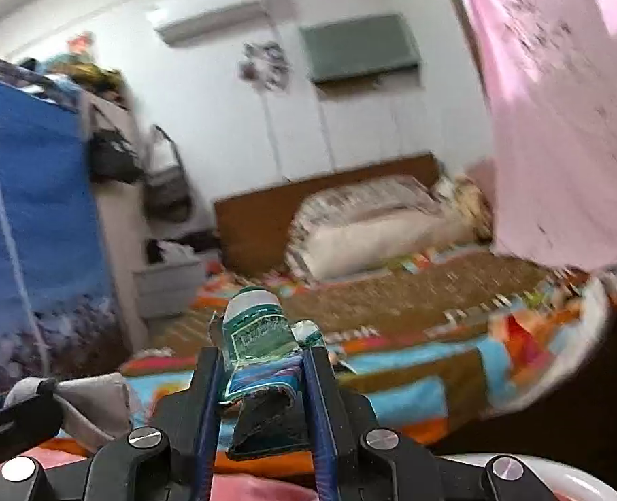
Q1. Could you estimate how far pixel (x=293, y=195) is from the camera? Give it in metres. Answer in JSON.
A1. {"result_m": 2.49}

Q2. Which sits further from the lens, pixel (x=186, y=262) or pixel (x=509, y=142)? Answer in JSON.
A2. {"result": "pixel (x=186, y=262)"}

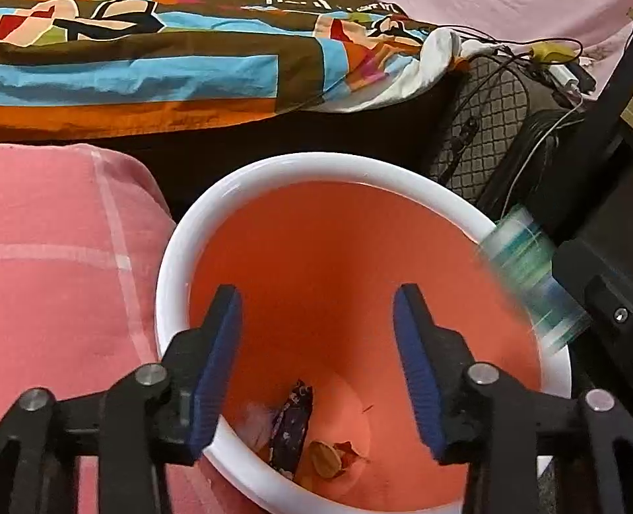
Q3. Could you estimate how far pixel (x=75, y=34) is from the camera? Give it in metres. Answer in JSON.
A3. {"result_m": 0.41}

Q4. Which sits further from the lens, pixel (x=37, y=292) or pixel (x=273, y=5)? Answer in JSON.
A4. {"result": "pixel (x=273, y=5)"}

